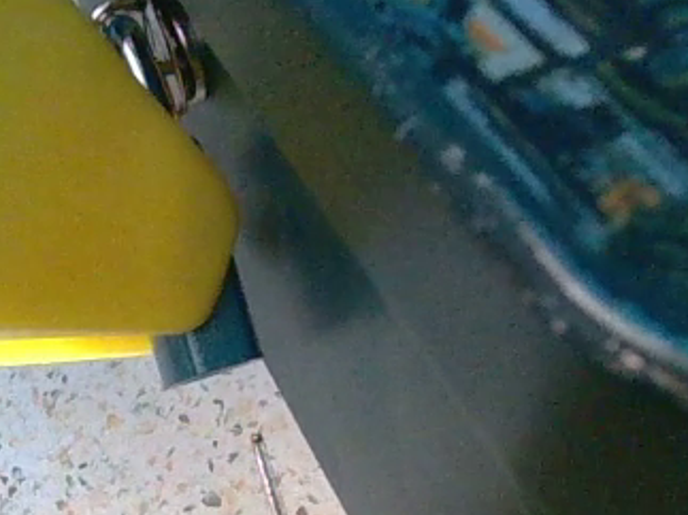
[INFO] deeper of the spot at pixel (52,373) and the spot at pixel (640,320): the spot at pixel (52,373)
[INFO] nearest pick (the spot at pixel (152,501), the spot at pixel (73,79)): the spot at pixel (73,79)
[INFO] the spot at pixel (5,296) camera range: 6.5 cm
